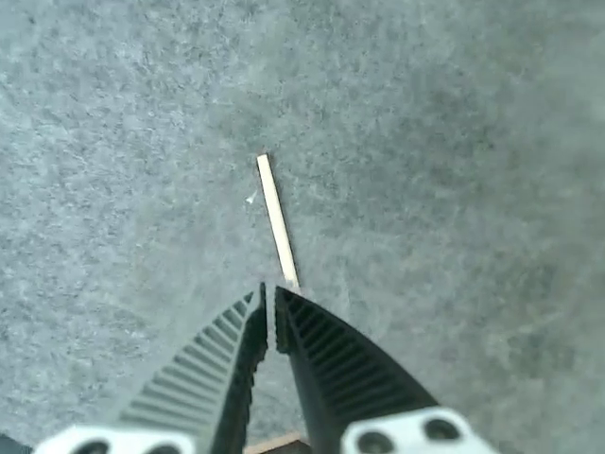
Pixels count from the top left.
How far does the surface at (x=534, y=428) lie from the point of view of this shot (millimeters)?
About 243 mm.
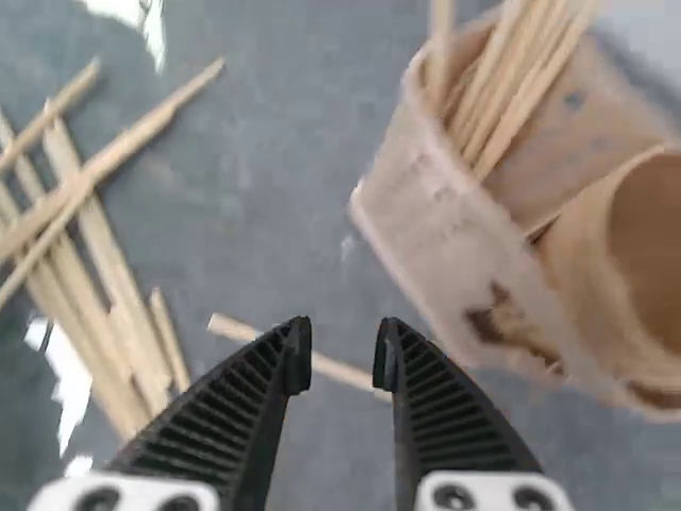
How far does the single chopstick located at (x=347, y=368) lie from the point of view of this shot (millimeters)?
About 301 mm.
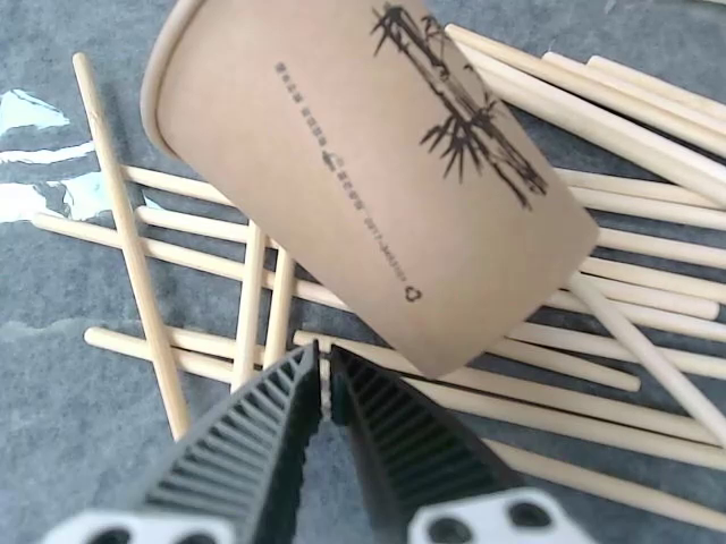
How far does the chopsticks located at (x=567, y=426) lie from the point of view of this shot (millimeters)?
About 128 mm.
